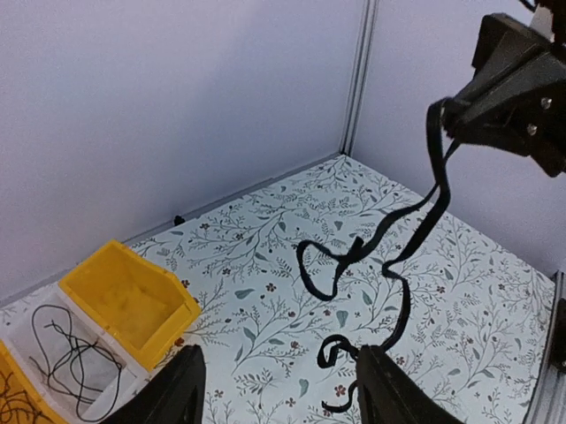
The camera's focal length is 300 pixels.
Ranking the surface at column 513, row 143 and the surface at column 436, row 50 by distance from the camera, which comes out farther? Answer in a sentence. The surface at column 436, row 50 lies farther out.
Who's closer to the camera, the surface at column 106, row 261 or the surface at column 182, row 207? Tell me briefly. Looks like the surface at column 106, row 261.
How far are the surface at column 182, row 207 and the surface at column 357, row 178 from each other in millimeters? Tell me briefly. Roughly 450 mm.
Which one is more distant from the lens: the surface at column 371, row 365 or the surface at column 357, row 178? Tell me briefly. Probably the surface at column 357, row 178.
